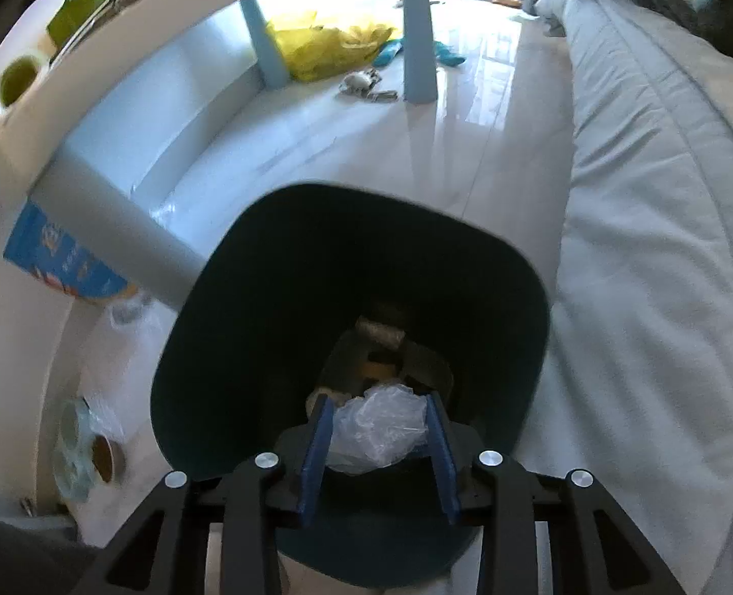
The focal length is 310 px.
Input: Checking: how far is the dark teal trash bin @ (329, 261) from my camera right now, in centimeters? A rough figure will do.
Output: That's 30 centimeters.
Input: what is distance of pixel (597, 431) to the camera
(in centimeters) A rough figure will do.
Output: I'd say 10 centimeters.
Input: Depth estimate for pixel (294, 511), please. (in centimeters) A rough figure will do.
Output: 6 centimeters, roughly.
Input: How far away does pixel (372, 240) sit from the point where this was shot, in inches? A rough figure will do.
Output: Maybe 10 inches.
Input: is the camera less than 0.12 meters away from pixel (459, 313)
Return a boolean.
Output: False
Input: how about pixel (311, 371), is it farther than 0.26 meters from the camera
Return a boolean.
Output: True
